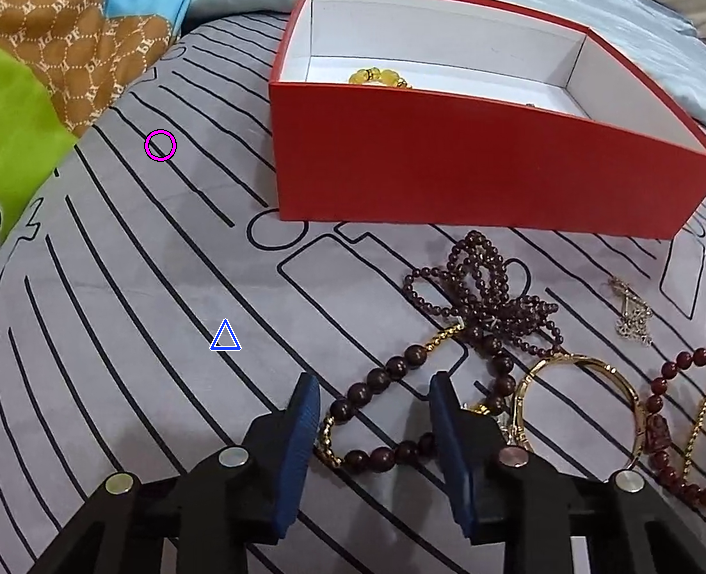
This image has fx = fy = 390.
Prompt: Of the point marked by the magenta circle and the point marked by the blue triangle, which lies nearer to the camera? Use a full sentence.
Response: In the depth comparison of the point marked by the magenta circle and the point marked by the blue triangle, the closer one is the point marked by the blue triangle.

